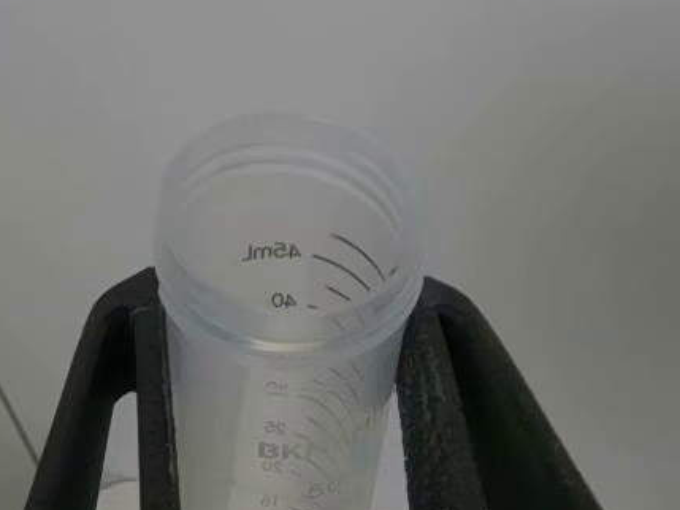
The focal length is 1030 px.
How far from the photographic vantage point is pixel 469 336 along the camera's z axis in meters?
0.116

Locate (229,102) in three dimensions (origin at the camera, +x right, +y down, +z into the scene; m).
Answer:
(-0.034, -0.045, 0.305)

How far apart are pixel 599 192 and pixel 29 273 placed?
212mm

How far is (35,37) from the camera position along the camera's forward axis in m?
0.303

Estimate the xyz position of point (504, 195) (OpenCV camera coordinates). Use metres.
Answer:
(0.047, -0.017, 0.310)

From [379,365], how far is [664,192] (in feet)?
0.651

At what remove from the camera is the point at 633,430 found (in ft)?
1.225

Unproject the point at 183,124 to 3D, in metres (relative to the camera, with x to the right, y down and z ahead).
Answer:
(-0.049, -0.040, 0.315)

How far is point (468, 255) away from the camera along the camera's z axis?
330 millimetres

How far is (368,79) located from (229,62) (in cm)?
4.0

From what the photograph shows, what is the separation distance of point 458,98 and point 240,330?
0.189 meters

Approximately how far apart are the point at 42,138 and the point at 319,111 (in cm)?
9.7

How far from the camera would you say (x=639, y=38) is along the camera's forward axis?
0.266m

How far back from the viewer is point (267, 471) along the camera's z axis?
0.412 feet

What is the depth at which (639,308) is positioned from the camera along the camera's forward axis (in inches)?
13.00

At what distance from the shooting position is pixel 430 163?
307mm

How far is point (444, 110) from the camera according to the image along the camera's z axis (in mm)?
292
